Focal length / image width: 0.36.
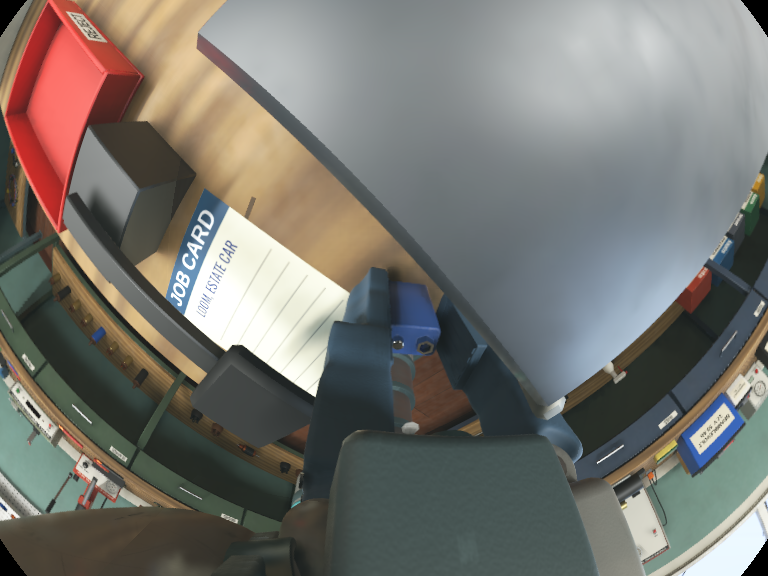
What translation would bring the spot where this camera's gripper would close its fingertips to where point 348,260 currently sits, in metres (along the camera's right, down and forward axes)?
(-0.019, -0.020, 0.005)

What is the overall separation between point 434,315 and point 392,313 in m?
0.021

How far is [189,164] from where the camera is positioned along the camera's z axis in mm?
124

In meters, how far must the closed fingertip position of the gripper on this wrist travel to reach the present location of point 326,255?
0.039

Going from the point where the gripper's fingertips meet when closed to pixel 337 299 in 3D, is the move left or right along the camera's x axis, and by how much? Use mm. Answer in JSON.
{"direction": "left", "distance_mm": 28}

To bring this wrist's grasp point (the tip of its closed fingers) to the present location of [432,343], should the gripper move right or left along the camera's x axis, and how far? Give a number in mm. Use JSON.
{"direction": "right", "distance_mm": 23}

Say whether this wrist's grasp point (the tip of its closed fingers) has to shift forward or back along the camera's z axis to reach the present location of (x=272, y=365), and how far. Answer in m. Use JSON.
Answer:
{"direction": "forward", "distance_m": 0.044}

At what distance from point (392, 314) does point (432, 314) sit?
0.020 meters

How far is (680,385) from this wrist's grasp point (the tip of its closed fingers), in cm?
120.1

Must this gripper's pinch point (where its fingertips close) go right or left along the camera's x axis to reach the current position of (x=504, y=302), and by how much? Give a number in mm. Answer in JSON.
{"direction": "right", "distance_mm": 17}

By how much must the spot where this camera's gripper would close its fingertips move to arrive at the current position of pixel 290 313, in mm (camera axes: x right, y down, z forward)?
(-60, 12, 22)

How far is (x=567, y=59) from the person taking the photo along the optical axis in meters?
0.020

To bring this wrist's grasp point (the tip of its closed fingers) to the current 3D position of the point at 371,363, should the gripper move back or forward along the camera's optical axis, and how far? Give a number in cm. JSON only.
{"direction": "back", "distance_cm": 7.2}

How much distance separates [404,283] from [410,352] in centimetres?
4.5

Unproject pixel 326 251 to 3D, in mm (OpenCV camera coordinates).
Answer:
(-32, -21, 153)

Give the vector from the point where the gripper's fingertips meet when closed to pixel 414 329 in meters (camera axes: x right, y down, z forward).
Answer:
(0.015, 0.015, -0.026)

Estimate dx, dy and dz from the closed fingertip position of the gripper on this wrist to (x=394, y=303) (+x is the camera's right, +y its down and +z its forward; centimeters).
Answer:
(0.6, 0.3, -1.1)

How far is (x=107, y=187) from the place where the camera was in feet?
0.261

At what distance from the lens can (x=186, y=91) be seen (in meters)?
0.102

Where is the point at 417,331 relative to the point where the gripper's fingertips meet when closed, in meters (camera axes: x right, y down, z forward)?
(0.016, 0.016, -0.026)
